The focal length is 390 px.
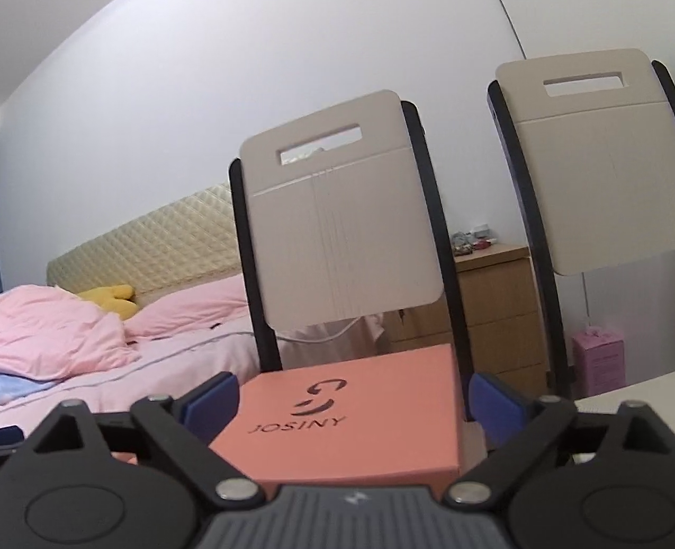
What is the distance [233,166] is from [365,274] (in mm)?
311

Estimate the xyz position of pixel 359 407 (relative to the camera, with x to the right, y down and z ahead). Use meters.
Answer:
(0.021, 0.131, 0.376)

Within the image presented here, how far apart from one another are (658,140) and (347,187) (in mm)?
511

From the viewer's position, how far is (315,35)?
1.45 meters

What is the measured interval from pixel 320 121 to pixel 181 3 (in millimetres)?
1762

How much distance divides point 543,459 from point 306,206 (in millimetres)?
584

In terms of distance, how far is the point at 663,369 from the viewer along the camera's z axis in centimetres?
69.9

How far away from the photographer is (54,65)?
6.370ft

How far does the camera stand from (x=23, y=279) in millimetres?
2098

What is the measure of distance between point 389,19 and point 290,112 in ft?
1.86

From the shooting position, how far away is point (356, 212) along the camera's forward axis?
1.945 feet

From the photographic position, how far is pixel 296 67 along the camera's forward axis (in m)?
1.48

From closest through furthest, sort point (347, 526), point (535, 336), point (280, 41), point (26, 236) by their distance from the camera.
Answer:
1. point (347, 526)
2. point (535, 336)
3. point (280, 41)
4. point (26, 236)

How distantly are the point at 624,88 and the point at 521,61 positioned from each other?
0.18 meters

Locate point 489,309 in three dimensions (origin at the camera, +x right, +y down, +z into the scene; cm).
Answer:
(38.7, 8.8, 95.6)

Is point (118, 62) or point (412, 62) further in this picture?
point (118, 62)

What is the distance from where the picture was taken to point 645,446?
0.06 m

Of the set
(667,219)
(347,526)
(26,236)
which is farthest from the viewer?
(26,236)

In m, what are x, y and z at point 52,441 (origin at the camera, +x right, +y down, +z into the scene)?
(-0.066, 0.037, 0.067)

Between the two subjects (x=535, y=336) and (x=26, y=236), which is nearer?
(x=535, y=336)

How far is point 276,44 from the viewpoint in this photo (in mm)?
1499

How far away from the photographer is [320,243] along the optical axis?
613mm

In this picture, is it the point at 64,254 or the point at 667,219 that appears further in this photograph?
the point at 64,254
